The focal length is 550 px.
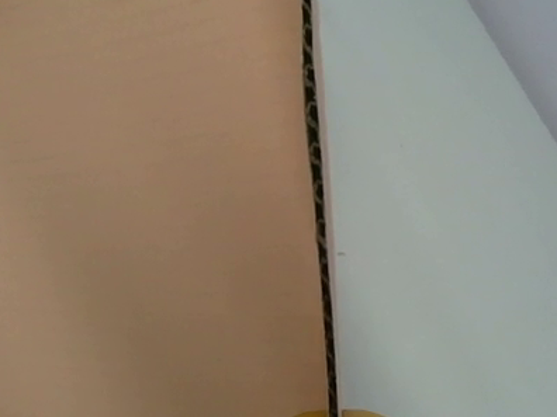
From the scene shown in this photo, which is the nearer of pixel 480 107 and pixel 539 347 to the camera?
pixel 539 347

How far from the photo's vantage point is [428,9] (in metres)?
0.431

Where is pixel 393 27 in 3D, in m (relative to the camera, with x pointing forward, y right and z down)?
(0.386, 0.081, -0.128)

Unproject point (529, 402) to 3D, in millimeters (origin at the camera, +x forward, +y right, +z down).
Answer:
(303, 146, 113)

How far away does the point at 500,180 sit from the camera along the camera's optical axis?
0.387 m

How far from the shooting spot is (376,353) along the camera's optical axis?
253 mm

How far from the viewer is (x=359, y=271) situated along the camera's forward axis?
0.269 metres

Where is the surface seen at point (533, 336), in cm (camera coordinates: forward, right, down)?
(33.2, 16.2, 8.1)

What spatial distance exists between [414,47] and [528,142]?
13.4cm

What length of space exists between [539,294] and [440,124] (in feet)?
0.439

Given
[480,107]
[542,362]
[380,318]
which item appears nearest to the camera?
[380,318]

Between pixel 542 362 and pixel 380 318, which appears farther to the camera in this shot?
pixel 542 362

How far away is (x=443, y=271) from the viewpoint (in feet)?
1.006

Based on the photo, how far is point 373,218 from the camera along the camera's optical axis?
0.956 ft

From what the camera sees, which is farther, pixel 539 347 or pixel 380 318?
pixel 539 347

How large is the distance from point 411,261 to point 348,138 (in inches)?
3.04

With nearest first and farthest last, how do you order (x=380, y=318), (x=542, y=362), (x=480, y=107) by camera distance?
(x=380, y=318), (x=542, y=362), (x=480, y=107)

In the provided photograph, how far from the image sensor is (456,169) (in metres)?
0.359

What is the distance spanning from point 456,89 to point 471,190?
88 mm

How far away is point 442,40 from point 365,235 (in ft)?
0.722

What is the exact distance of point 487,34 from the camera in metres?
0.480

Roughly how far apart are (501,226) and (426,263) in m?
0.094

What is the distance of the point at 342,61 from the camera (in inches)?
13.13
